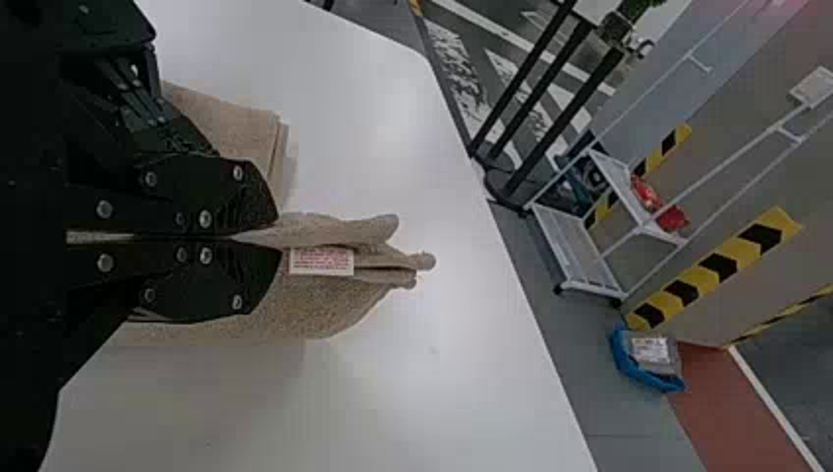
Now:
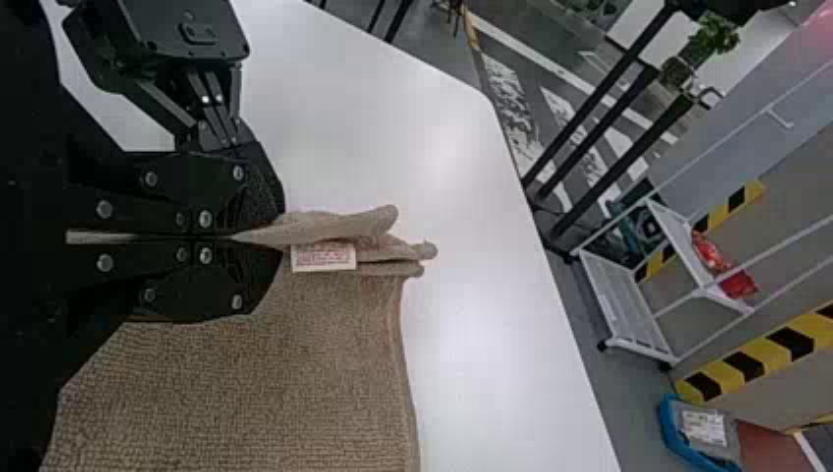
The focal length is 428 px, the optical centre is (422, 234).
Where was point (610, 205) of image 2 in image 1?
[557, 159]
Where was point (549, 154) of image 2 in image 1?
[495, 114]
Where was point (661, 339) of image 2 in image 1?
[610, 277]
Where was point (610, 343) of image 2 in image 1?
[564, 286]
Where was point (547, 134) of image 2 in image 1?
[494, 96]
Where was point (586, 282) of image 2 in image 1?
[540, 232]
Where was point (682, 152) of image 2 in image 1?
[618, 101]
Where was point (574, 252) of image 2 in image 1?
[527, 206]
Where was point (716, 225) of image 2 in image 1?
[653, 168]
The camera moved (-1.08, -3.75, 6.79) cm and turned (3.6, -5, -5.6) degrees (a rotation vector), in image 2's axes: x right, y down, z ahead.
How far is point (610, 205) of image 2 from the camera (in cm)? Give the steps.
In image 1: (557, 159)
Lens distortion: small
Corrected for the turn = (557, 159) rotated by (-3.6, 5, 5.6) degrees = (604, 200)
Shift in x = 604 - 610 = -6 px, too small to triangulate
Depth ≈ 263.3 cm
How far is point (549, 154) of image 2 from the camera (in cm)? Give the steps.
In image 1: (495, 114)
Lens distortion: small
Corrected for the turn = (495, 114) rotated by (-3.6, 5, 5.6) degrees = (543, 150)
Shift in x = 543 - 549 = -6 px, too small to triangulate
Depth ≈ 207.6 cm
